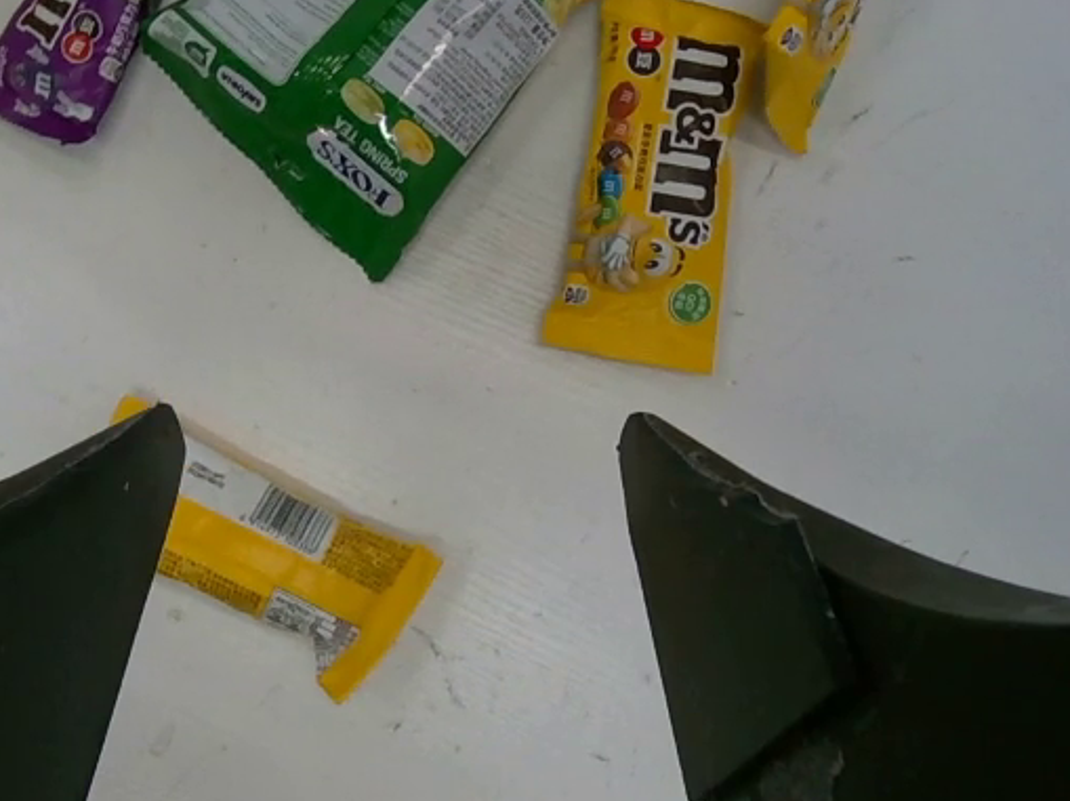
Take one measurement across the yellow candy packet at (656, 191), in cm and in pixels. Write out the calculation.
Physical size ≈ 14.0 cm
Opposite edges: (626, 361), (691, 3)
Apparent size = sqrt((691 - 626)^2 + (361 - 3)^2) = 364 px
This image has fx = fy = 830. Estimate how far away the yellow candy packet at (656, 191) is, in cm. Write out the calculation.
Distance from the camera = focal length * physical size / apparent size = 830 * 14.0 / 364 = 31.9 cm
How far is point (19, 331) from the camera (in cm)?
33.3
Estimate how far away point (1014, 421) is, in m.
0.32
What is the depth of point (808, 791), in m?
0.08
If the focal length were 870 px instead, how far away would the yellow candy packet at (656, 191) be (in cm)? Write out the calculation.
Distance from the camera = focal length * physical size / apparent size = 870 * 14.0 / 364 = 33.5 cm
